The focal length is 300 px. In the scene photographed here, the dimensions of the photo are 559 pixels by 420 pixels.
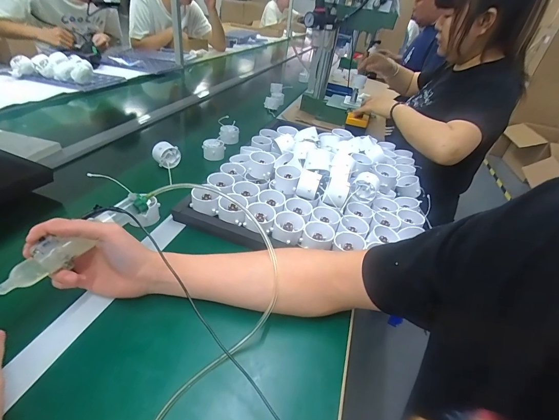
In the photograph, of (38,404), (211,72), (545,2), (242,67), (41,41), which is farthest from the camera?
(242,67)

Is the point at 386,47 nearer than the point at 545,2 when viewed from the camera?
No

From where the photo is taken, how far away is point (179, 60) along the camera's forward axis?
4.947 feet

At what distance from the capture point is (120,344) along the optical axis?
13.32 inches

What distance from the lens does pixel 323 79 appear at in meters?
1.066

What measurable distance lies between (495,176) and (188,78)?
2432 mm

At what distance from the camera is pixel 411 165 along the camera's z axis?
73.8 cm

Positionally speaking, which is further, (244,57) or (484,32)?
(244,57)

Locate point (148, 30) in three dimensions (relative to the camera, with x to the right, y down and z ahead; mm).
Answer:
(-787, -1076, 1793)

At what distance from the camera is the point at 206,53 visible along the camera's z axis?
182.6 cm

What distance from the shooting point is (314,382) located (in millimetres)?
340

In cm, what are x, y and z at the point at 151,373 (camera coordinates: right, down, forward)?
(-13.6, 17.4, 31.8)

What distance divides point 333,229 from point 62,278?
372 millimetres

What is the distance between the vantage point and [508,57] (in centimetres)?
77.4

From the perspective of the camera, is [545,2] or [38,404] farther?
[545,2]

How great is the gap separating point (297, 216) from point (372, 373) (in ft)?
1.096

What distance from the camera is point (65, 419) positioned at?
0.281m

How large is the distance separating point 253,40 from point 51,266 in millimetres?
2733

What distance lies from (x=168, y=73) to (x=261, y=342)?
1405 mm

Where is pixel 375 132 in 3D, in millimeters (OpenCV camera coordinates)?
(351, -283, 1095)

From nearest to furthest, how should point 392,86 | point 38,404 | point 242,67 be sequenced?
point 38,404
point 392,86
point 242,67

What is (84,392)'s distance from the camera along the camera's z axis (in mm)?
300

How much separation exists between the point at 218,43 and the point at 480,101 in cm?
175.2
